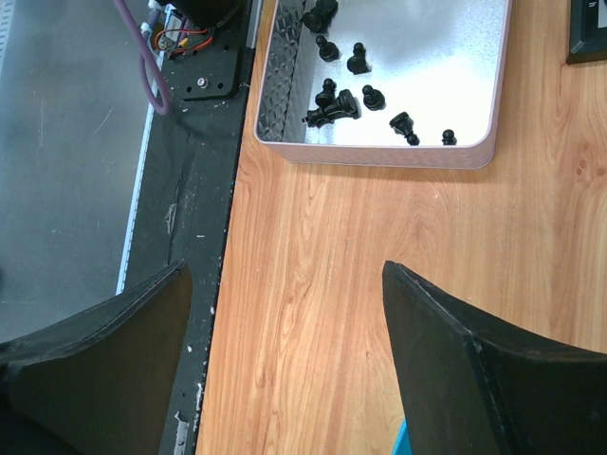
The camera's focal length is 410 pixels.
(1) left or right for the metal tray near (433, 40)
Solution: Right.
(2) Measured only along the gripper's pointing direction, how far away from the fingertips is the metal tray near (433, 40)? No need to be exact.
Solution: Approx. 23 centimetres.
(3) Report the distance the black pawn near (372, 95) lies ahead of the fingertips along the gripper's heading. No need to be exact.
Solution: Approx. 20 centimetres.
